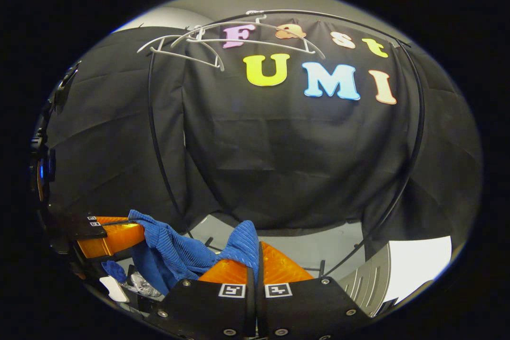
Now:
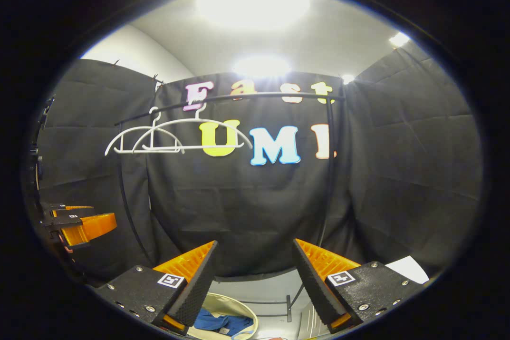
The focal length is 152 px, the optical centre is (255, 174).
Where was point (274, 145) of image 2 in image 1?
[331, 79]
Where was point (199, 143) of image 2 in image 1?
[243, 74]
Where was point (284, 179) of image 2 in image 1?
[343, 114]
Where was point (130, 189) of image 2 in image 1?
[160, 125]
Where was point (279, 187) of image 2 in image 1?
[337, 124]
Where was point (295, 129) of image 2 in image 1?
[352, 68]
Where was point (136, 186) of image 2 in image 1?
[169, 120]
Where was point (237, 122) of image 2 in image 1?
[286, 56]
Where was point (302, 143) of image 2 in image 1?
[360, 83]
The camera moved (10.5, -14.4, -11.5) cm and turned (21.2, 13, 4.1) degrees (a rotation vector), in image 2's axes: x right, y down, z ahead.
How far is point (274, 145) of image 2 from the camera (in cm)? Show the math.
In image 1: (331, 79)
Lens distortion: too large to triangulate
Depth: about 104.0 cm
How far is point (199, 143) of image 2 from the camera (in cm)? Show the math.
In image 1: (243, 74)
Lens distortion: too large to triangulate
Depth: about 107.2 cm
